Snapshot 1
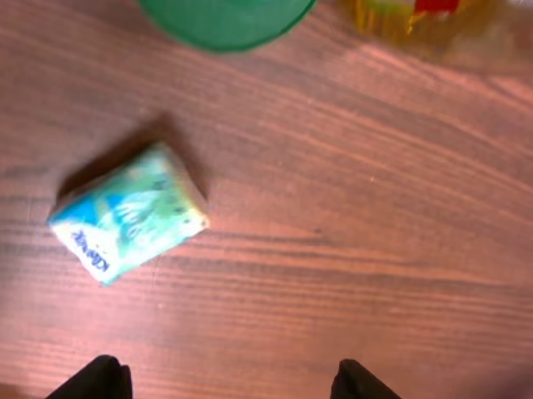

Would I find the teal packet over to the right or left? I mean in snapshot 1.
Left
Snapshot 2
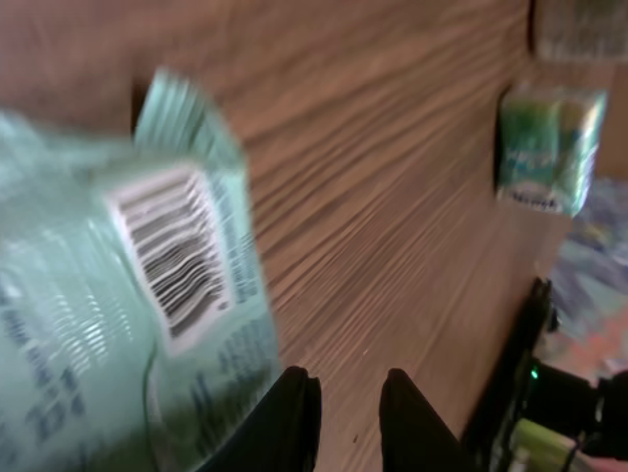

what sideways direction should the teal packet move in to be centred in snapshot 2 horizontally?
Left
